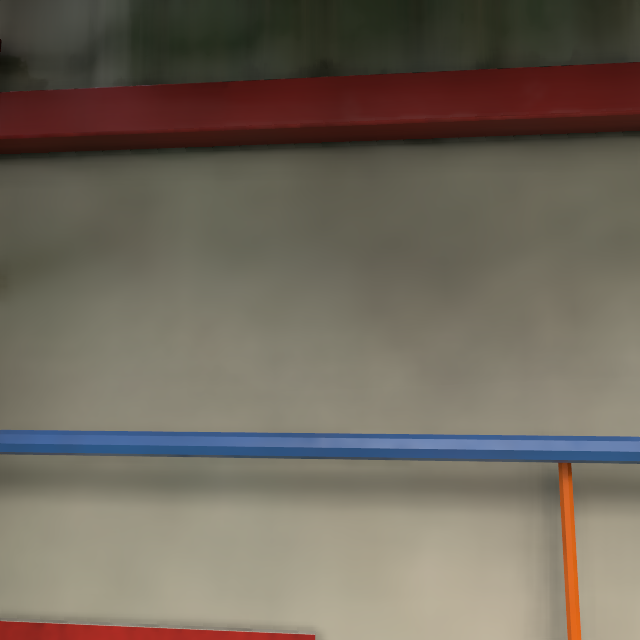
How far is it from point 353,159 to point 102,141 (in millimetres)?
295

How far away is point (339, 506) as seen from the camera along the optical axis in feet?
1.655

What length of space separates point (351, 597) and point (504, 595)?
0.501 feet

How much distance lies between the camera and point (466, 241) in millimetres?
535

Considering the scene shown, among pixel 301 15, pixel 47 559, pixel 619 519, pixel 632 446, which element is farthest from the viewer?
pixel 301 15

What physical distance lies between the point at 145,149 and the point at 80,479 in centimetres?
39.0

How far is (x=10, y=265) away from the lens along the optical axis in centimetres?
57.4

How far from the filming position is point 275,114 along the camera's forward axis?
532 millimetres

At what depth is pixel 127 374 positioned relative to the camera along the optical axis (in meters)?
0.543

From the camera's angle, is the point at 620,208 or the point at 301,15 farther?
the point at 301,15

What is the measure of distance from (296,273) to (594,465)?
0.371m

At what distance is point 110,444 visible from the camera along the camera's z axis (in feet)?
1.511

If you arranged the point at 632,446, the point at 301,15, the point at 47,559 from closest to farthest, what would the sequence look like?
1. the point at 632,446
2. the point at 47,559
3. the point at 301,15

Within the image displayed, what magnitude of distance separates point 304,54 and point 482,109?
217 mm

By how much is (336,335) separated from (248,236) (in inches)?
6.07

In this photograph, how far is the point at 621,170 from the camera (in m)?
0.533

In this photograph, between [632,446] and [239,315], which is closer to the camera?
[632,446]

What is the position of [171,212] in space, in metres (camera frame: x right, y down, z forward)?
(-0.176, -0.127, 0.568)

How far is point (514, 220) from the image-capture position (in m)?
0.535

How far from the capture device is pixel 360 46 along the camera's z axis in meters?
0.579

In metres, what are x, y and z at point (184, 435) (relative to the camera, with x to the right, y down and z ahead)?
(-0.130, 0.111, 0.461)

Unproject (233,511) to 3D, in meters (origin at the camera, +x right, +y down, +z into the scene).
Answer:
(-0.092, 0.204, 0.512)

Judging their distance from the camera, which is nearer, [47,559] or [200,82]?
[47,559]
